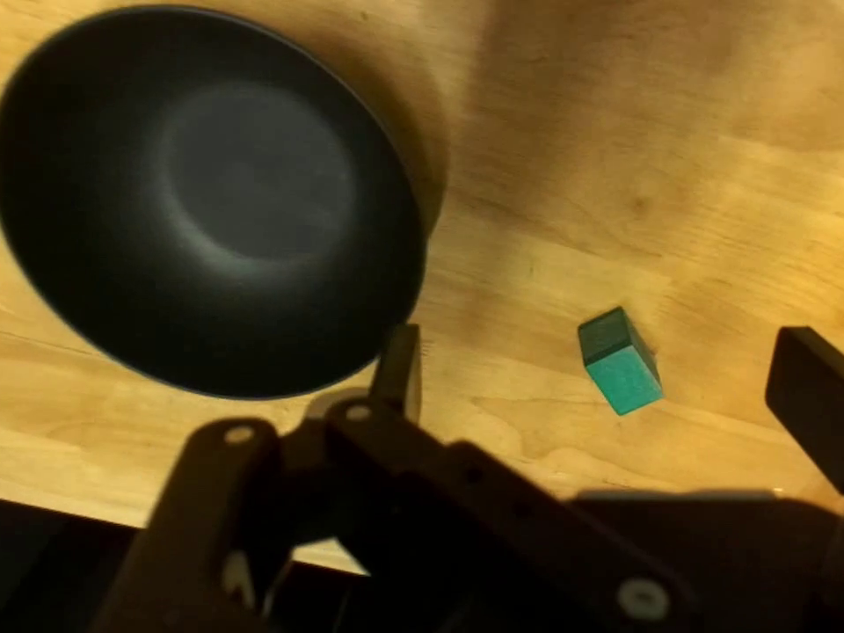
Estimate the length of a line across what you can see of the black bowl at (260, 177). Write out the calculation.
Actual size ~ 16.0 cm
Edge pixels: (95, 346), (314, 58)
Apparent size = sqrt((314 - 95)**2 + (346 - 58)**2) = 362 px
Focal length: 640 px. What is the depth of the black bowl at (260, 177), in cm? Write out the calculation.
Depth = focal length * actual size / apparent size = 640 * 16.0 / 362 = 28.3 cm
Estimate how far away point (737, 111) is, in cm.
29.0
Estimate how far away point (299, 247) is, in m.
0.327
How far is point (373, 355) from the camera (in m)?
0.305
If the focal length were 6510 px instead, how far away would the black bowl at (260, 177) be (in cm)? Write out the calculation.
Depth = focal length * actual size / apparent size = 6510 * 16.0 / 362 = 287.7 cm
